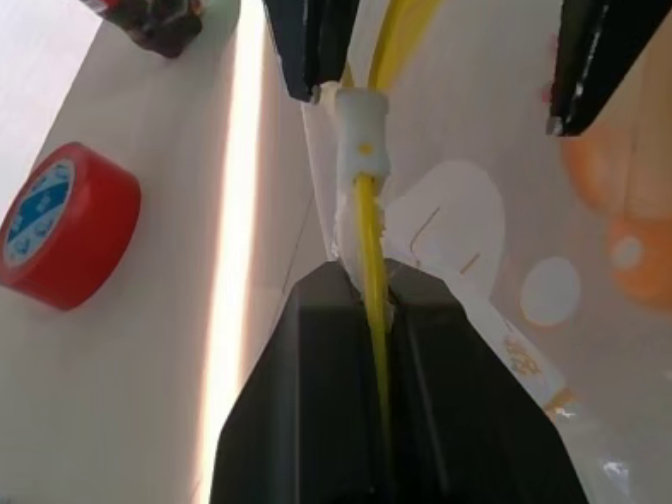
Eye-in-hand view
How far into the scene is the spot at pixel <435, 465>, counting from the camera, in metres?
0.061 m.
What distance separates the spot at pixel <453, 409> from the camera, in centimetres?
6.5 cm.
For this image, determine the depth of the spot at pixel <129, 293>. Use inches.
16.7 in.
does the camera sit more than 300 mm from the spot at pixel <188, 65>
Yes.
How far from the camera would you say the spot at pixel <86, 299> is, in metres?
0.458 m.
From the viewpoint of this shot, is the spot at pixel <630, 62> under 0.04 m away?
No.
